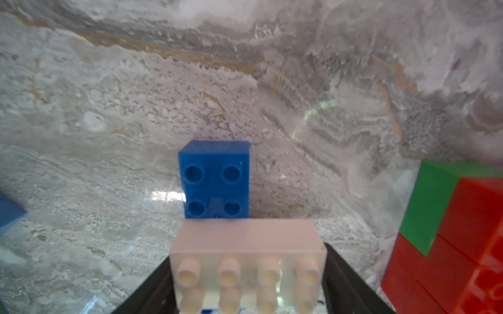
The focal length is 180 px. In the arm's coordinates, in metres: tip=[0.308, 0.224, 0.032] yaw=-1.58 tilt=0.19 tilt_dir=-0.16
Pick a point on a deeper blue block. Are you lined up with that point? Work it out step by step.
Deeper blue block: pixel (213, 162)
Spot straight below the gripper: (251, 228)
Error right in the picture ≈ -0.018 m
Error up in the picture ≈ 0.049 m
Picture right, in the arm's axes = (cos(yaw), sin(yaw)) = (cos(-1.58), sin(-1.58)) = (-0.009, -1.000)
Picture up, in the arm's axes = (-sin(yaw), cos(yaw)) = (1.000, -0.009)
Move = error right × picture right + error up × picture up = -0.018 × (-0.009, -1.000) + 0.049 × (1.000, -0.009) = (0.049, 0.018) m
Target = tip + move = (0.308, 0.224) + (0.049, 0.018) = (0.357, 0.242) m
Distance to move = √(0.049² + 0.018²) = 0.052 m
Lined up (within 0.02 m)? 0.052 ≥ 0.02, so no
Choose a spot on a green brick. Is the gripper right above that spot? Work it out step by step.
Green brick: pixel (439, 175)
Spot straight below the gripper: (251, 228)
Error right in the picture ≈ 0.100 m
Error up in the picture ≈ 0.038 m
Picture right, in the arm's axes = (cos(yaw), sin(yaw)) = (cos(-1.58), sin(-1.58)) = (-0.009, -1.000)
Picture up, in the arm's axes = (-sin(yaw), cos(yaw)) = (1.000, -0.009)
Move = error right × picture right + error up × picture up = 0.100 × (-0.009, -1.000) + 0.038 × (1.000, -0.009) = (0.037, -0.100) m
Target = tip + move = (0.308, 0.224) + (0.037, -0.100) = (0.345, 0.124) m
Distance to move = √(0.037² + (-0.100)²) = 0.107 m
Lined up (within 0.02 m)? 0.107 ≥ 0.02, so no
